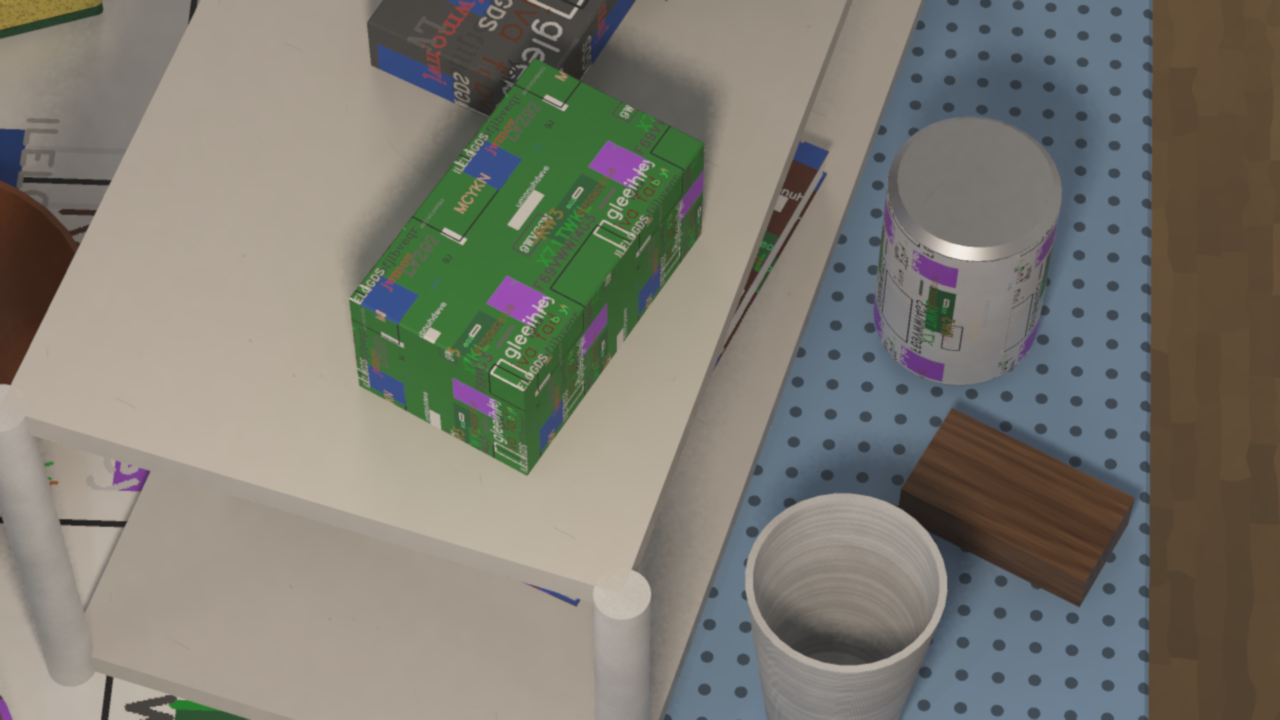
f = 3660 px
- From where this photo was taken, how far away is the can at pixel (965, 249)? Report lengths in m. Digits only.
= 1.53
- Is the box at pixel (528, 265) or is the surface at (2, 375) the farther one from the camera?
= surface at (2, 375)
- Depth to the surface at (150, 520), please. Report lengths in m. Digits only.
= 1.57
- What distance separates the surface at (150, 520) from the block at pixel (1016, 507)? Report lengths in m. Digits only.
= 0.37
